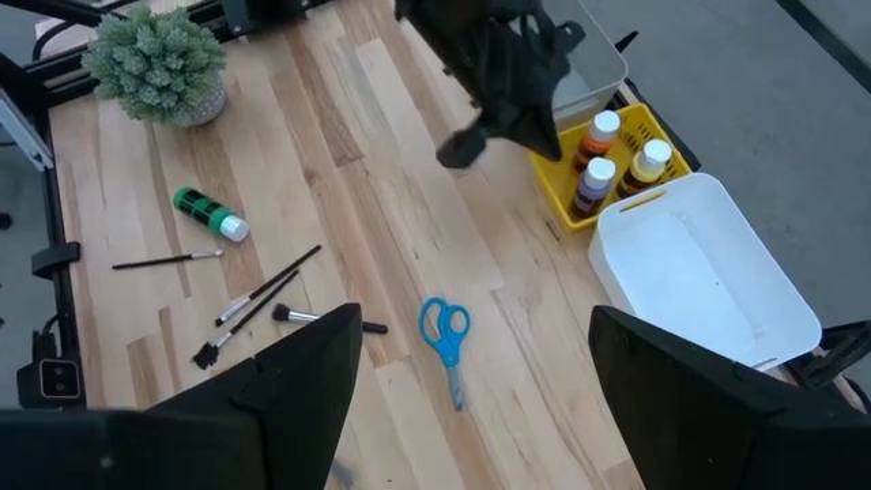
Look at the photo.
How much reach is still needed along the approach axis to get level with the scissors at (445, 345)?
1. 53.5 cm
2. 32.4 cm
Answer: 2. 32.4 cm
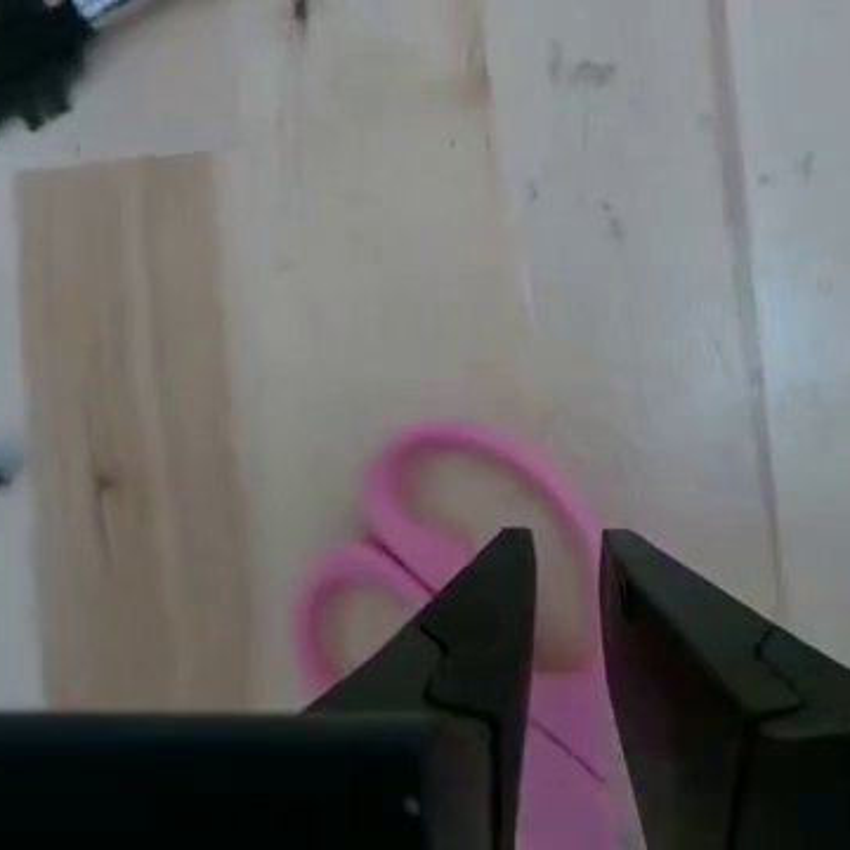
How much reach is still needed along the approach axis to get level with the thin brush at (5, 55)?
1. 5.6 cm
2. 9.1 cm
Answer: 1. 5.6 cm
